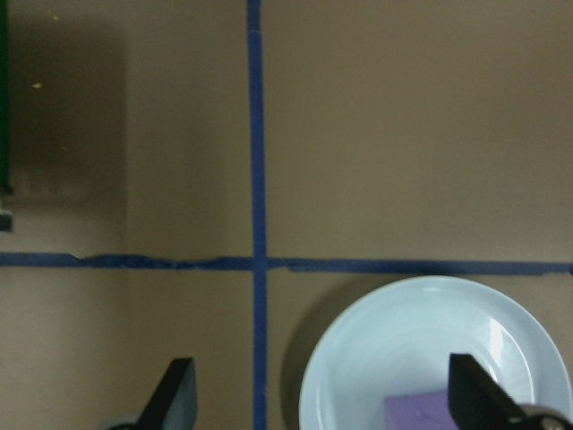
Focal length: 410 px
The spot at pixel (237,278) appears at a camera distance of 297 millimetres.
The spot at pixel (363,360) appears at a camera distance of 296 millimetres.
The spot at pixel (162,405) appears at a camera distance of 115 millimetres.
